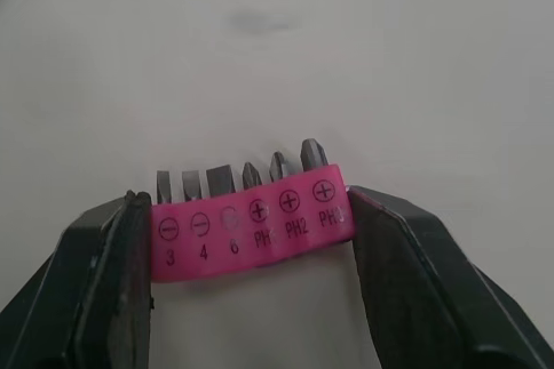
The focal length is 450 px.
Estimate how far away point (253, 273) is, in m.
0.105
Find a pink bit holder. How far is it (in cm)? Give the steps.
Pixel: (244, 221)
Endpoints: (240, 192), (257, 266)
Apparent size = √((257 − 240)² + (266 − 192)²) = 76 px
True size ≈ 1.6 cm
Depth = focal length × true size ÷ apparent size = 450 × 1.6 ÷ 76 = 9.5 cm
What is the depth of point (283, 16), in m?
0.139
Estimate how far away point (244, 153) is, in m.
0.119
